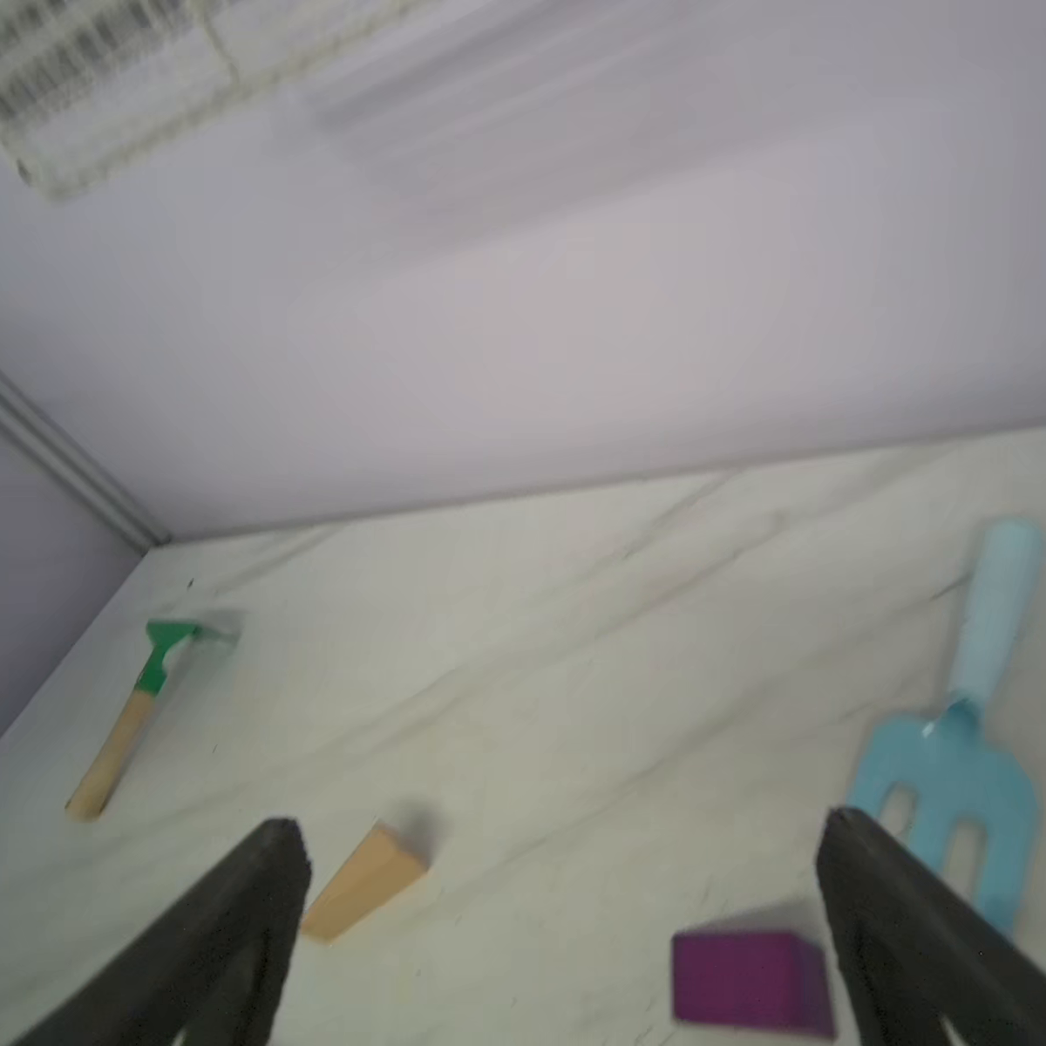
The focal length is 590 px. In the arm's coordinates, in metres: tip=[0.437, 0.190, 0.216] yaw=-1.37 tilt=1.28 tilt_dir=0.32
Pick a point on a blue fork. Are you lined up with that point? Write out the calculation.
Blue fork: pixel (961, 761)
Where the gripper would land if it went straight down: (758, 1035)
Gap right in the picture ≈ 0.109 m
Gap up in the picture ≈ 0.085 m
Picture right, in the arm's axes = (cos(yaw), sin(yaw)) = (cos(-1.37), sin(-1.37)) = (0.199, -0.980)
Picture up, in the arm's axes = (-sin(yaw), cos(yaw)) = (0.980, 0.199)
Move = gap right · picture right + gap up · picture up = 0.109 · (0.199, -0.980) + 0.085 · (0.980, 0.199) = (0.105, -0.090) m
Target = tip + move = (0.437, 0.190) + (0.105, -0.090) = (0.542, 0.100) m
Length of the move = √(0.105² + (-0.090)²) = 0.138 m
Lined up (within 0.02 m)? 0.138 ≥ 0.02, so no
